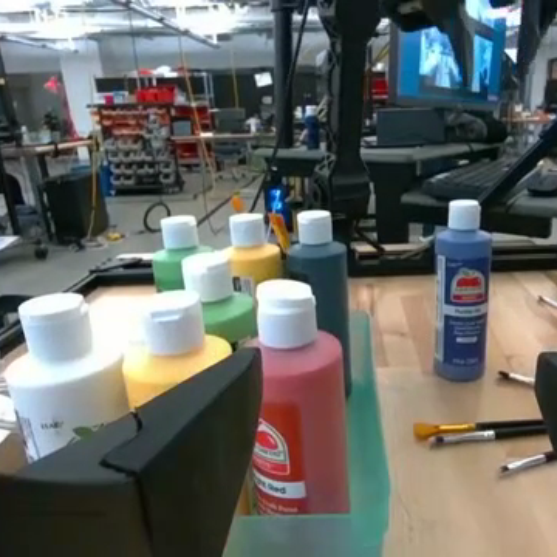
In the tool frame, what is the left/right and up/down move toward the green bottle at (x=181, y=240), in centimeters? Aligning the claw with the green bottle at (x=181, y=240) in the tool frame takes 16.0 cm to the left and 5.6 cm down.
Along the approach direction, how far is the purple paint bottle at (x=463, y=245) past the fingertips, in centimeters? Approximately 32.1 cm.
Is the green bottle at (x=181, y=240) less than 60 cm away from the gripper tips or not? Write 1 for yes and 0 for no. 1
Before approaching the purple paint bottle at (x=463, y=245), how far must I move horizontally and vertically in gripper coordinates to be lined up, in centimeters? It's 8.2 cm to the right and 6.1 cm down.
